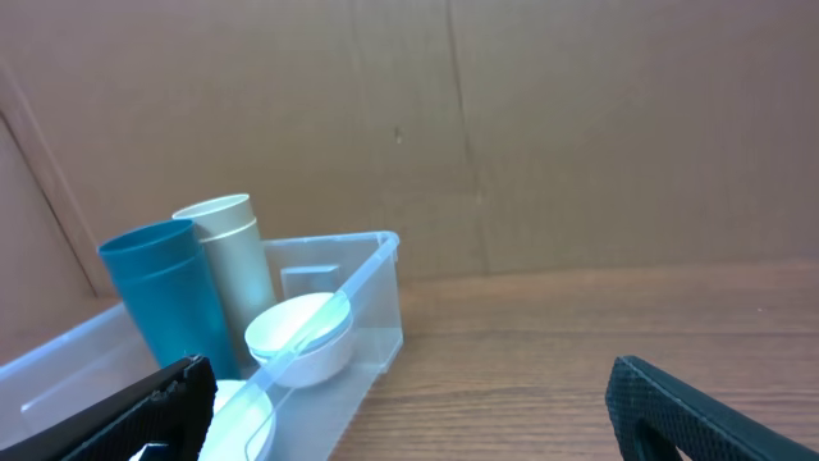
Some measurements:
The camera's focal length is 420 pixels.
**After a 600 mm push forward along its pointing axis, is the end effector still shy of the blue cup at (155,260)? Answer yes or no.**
No.

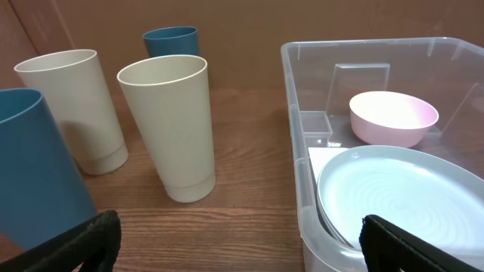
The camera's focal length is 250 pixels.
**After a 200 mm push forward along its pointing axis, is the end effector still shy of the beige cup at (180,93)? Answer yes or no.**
No.

